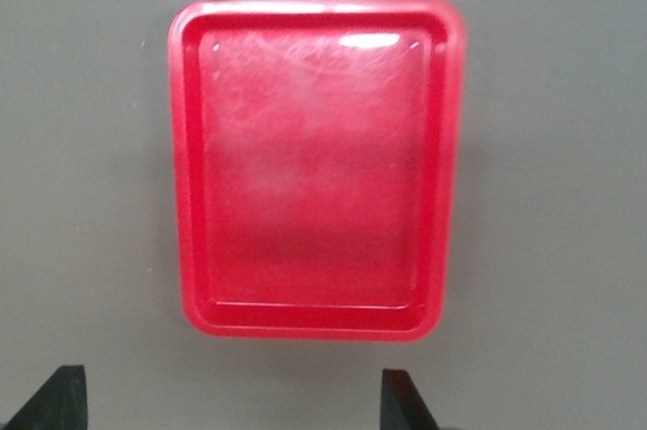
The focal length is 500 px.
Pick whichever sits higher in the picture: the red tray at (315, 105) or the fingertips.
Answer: the red tray at (315, 105)
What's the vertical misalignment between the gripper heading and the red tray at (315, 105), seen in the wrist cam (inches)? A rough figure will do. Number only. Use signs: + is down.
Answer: -4
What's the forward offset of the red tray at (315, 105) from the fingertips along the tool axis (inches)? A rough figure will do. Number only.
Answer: 13
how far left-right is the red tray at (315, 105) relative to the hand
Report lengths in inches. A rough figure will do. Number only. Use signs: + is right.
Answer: 2
